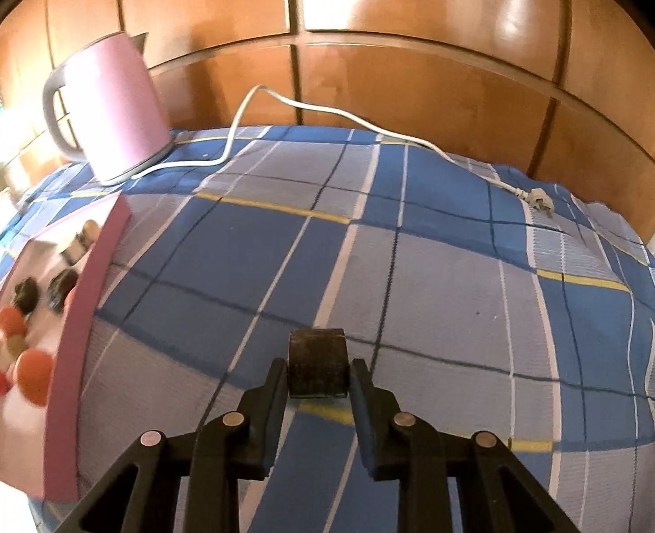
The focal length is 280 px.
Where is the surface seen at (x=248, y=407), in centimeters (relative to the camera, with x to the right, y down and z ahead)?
(-2.6, 4.6, 7.9)

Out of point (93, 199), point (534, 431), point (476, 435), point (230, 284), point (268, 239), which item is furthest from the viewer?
point (93, 199)

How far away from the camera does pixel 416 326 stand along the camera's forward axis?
0.164m

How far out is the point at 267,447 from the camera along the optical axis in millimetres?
66

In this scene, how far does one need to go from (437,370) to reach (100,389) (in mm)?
211

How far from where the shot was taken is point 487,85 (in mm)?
274

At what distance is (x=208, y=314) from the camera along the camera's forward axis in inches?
6.52

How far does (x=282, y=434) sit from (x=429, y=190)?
0.836ft

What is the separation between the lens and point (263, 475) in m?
0.058

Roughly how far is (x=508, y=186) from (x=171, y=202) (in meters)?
0.386

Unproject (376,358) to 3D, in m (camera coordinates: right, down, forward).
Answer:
(0.028, 0.052, 0.149)

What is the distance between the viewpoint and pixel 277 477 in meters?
0.100

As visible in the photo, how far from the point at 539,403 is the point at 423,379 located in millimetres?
86

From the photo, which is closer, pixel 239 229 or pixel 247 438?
pixel 247 438

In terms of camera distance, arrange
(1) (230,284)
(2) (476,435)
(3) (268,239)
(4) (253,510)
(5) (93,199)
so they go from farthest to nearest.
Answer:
(5) (93,199) > (3) (268,239) > (1) (230,284) > (4) (253,510) > (2) (476,435)

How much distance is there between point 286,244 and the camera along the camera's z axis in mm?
212

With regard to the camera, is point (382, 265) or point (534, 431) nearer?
point (534, 431)

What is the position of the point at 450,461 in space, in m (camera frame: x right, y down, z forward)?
(0.036, 0.054, 0.058)

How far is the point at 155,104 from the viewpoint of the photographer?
0.987 feet

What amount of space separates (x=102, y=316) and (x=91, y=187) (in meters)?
0.347

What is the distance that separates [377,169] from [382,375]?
227mm

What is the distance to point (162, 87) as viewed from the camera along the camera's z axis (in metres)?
0.388

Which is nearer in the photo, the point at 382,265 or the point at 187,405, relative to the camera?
the point at 187,405
